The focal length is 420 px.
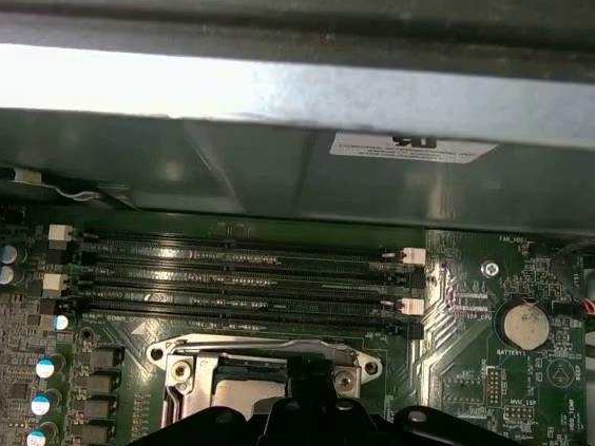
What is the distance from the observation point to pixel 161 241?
18.6 centimetres

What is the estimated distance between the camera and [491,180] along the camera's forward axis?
4.19 inches

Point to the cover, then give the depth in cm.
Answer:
(205,372), 17.5 cm

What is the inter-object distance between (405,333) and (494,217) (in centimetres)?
5.8

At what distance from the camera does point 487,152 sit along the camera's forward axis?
84 mm

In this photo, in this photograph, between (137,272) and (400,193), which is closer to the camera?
(400,193)

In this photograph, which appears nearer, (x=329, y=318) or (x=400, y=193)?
(x=400, y=193)

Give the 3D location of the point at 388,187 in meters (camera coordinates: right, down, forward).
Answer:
(0.026, -0.010, 0.122)

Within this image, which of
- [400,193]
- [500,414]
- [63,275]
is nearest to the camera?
[400,193]

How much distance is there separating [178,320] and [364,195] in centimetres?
10.1

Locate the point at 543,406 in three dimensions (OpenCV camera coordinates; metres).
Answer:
(0.108, 0.081, 0.187)

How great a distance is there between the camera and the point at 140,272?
0.183 meters

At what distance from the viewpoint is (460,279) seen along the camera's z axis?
0.627ft

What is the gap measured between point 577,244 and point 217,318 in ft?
0.528

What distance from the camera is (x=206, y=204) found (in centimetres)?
17.1

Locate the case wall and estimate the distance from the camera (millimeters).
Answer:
(264, 172), 113 millimeters

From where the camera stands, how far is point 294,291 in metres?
0.186

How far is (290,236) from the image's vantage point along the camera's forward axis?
18.9 cm
